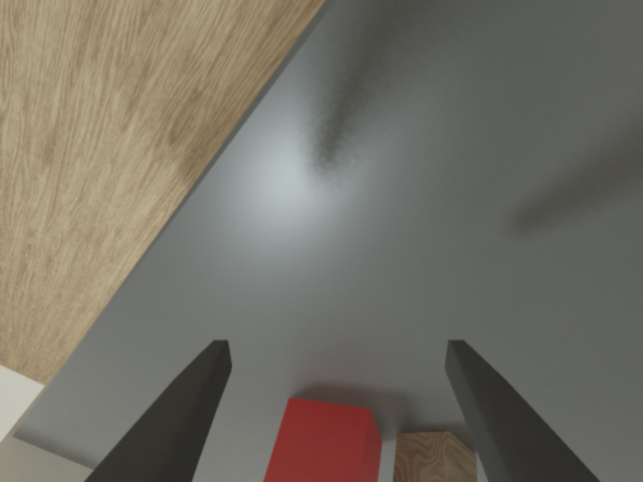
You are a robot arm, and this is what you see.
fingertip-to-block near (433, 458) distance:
16.2 centimetres
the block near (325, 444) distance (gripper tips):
14.8 centimetres
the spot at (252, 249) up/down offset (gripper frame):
Up 1.1 centimetres
